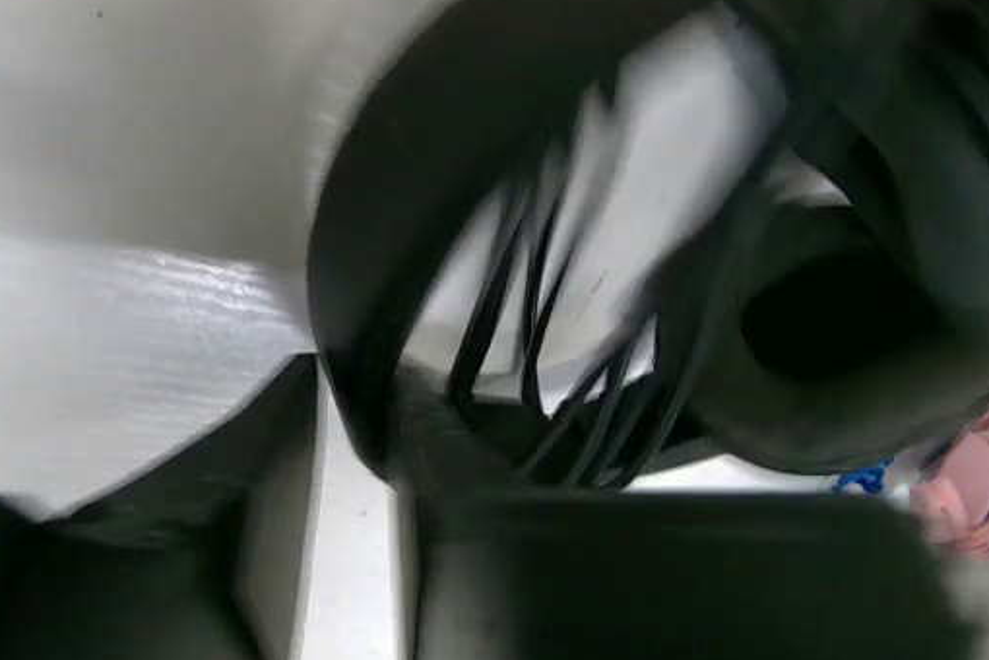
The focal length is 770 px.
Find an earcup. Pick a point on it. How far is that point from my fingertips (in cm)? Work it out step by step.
Where the fingertips would meet: at (351, 374), depth ≈ 14.9 cm
Earcup: at (832, 369), depth ≈ 18.6 cm
Forward = object depth − fingertip depth = 18.6 − 14.9 = 3.7 cm
Right of the fingertips ≈ 11.7 cm
Down from the fingertips ≈ 0.3 cm
Straight-line distance = √(forward² + right² + down²) = √(3.7² + 11.7² + 0.3²) = 12.3 cm
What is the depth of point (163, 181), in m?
0.14
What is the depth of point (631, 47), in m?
0.12
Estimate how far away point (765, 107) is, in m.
0.19
